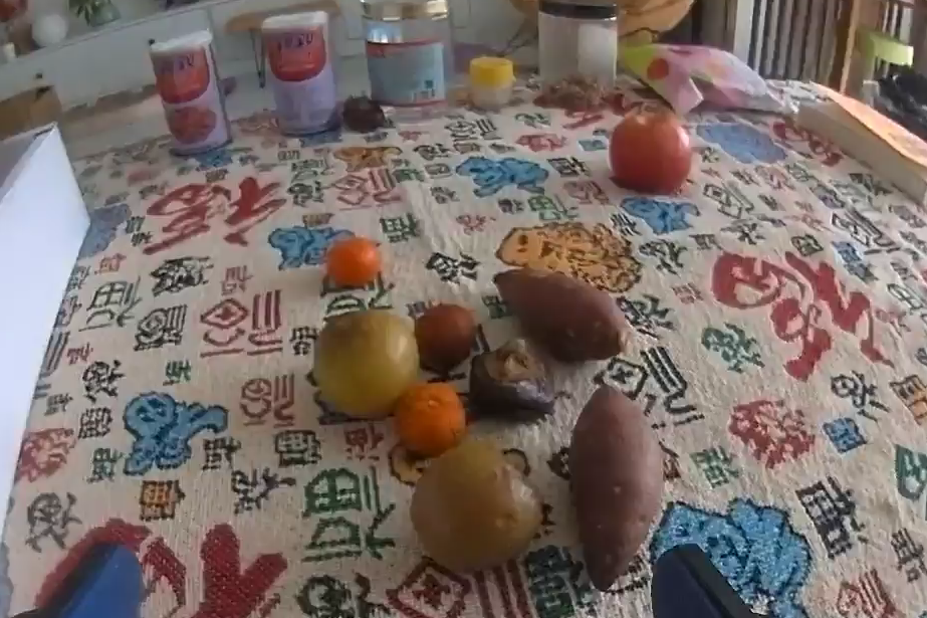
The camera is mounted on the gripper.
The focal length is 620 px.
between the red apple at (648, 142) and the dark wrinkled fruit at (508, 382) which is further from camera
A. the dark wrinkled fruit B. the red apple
B

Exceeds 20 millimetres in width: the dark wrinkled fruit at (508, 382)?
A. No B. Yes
B

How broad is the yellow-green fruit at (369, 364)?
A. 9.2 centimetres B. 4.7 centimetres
B

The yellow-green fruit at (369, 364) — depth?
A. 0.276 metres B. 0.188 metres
A

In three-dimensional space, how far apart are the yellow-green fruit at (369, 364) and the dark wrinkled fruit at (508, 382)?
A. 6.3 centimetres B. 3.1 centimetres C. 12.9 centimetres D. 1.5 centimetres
A

